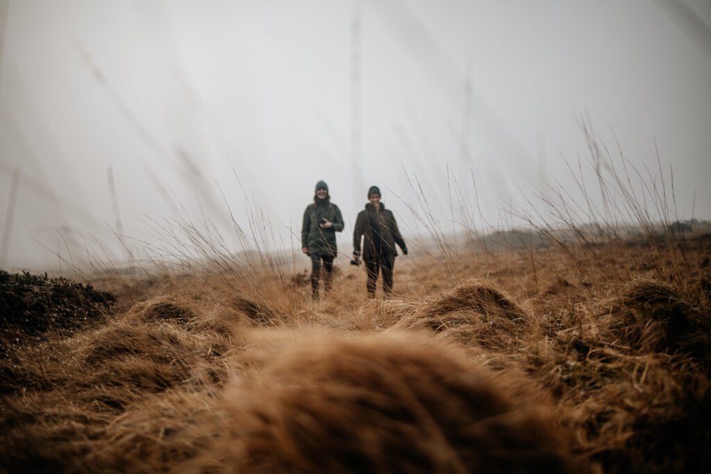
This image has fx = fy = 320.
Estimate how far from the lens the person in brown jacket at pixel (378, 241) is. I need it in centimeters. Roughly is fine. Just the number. 424
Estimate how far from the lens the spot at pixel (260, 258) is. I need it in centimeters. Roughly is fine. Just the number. 293
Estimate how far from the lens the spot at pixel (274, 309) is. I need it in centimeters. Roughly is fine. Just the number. 256
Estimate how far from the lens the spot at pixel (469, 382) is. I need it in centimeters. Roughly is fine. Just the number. 139
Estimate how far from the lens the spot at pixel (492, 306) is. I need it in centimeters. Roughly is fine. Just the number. 222
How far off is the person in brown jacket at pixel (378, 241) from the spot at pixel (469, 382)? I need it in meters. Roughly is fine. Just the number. 2.92
